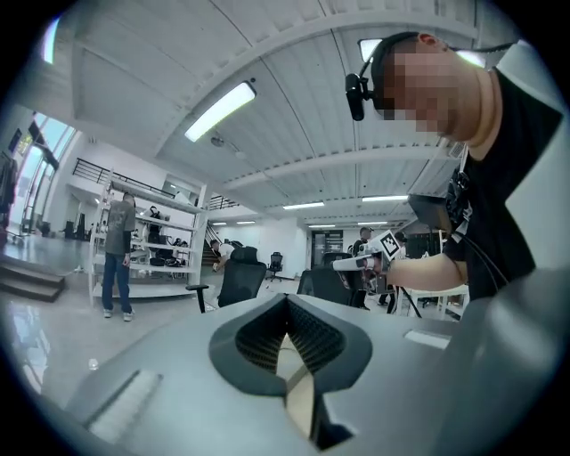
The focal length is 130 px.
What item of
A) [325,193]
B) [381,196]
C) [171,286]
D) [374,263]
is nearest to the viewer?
[374,263]

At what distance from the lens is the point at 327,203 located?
13.899 feet

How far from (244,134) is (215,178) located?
185.2 cm

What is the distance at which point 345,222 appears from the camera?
506.5 cm

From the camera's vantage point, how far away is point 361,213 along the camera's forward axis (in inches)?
192.18

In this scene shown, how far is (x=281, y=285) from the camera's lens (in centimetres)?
461.1

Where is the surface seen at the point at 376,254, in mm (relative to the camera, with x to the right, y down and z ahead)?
(238, 70, 308)

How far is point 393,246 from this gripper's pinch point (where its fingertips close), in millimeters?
345

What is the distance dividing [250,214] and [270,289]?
3.040 m

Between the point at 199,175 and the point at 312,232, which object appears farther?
the point at 312,232

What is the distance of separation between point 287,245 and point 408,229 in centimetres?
544.1

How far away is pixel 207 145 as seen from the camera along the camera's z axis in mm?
2062

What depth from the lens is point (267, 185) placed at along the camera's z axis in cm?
351.4

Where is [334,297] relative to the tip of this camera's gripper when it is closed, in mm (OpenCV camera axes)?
(412, 545, 917)

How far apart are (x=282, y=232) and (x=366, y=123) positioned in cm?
461.9

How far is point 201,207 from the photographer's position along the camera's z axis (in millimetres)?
2636

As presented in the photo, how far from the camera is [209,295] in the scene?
8.309ft

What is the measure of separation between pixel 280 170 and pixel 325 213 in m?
3.053

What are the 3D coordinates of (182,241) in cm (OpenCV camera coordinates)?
(-447.3, 63.0, 503.5)

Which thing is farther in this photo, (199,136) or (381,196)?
(381,196)

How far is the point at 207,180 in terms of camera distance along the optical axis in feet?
10.110

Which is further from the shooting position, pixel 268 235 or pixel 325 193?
pixel 268 235

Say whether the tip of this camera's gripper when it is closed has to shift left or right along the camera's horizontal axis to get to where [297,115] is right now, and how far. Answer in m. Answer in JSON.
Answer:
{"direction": "right", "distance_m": 0.170}

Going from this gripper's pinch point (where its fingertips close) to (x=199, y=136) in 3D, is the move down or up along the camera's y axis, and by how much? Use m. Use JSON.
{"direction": "up", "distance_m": 1.278}

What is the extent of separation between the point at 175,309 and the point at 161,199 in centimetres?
196.3

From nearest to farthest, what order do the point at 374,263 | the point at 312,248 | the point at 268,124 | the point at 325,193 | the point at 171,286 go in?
the point at 374,263, the point at 268,124, the point at 171,286, the point at 325,193, the point at 312,248

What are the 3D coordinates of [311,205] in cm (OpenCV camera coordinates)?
(72.5, -60.6, 361.4)
